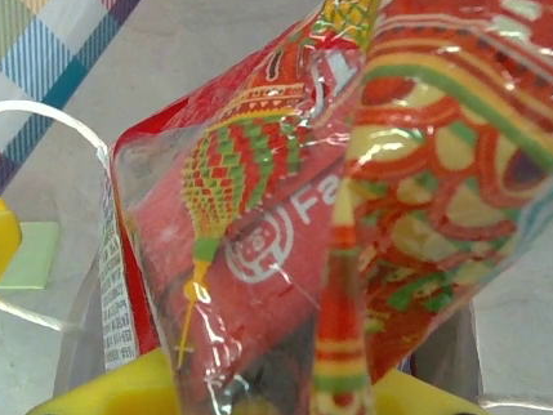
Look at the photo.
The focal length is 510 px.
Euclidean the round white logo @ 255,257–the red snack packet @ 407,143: 0.022 m
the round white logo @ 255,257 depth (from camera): 0.062 m
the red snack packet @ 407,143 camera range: 0.058 m
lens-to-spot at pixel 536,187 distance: 0.059 m
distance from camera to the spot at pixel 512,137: 0.057 m
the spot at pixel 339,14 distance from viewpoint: 0.074 m
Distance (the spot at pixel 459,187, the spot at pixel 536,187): 0.009 m
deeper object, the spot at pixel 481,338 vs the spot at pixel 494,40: the spot at pixel 481,338
